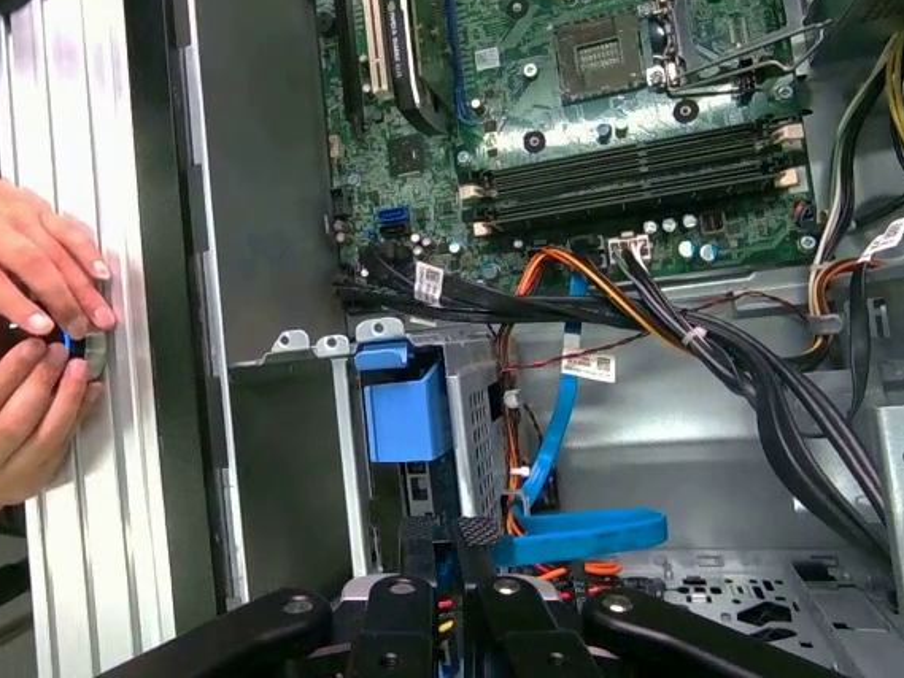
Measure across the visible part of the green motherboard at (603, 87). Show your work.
Physical size ≈ 24.4 cm
Opposite edges: (327, 109), (791, 73)
Size in pixels = √((791 - 327)² + (109 - 73)²) = 465 px
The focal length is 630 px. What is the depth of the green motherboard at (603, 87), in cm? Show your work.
Depth = focal length · physical size / size in pixels = 630 · 24.4 / 465 = 33.1 cm
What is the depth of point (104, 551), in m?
0.452
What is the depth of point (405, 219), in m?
0.356
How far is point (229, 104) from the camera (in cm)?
25.2
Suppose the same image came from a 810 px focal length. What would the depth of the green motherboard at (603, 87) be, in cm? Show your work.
Depth = focal length · physical size / size in pixels = 810 · 24.4 / 465 = 42.5 cm
